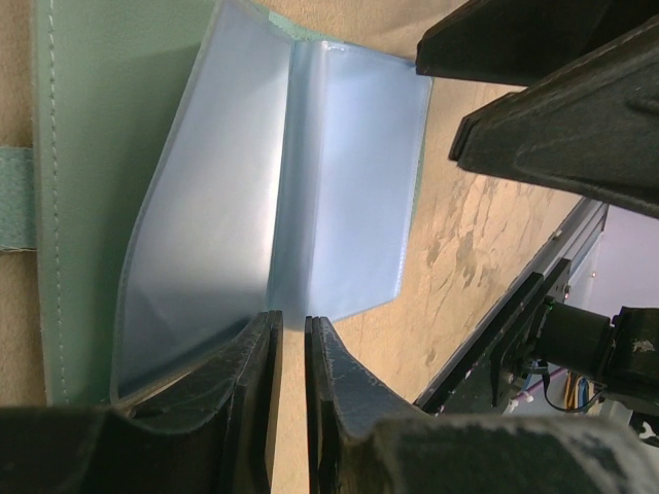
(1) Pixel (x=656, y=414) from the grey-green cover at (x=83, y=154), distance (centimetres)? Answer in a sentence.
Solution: It's about 47.4 cm.
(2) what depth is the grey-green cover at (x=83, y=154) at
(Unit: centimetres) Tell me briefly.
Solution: 10.1 cm or so.
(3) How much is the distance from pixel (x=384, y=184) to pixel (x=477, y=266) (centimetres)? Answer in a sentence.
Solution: It comes to 18.5 cm.
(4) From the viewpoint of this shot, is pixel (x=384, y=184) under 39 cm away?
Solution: Yes.
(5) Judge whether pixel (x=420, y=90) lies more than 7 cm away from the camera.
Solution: Yes.
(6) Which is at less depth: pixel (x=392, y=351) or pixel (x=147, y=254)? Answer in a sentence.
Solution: Pixel (x=147, y=254) is nearer the lens.
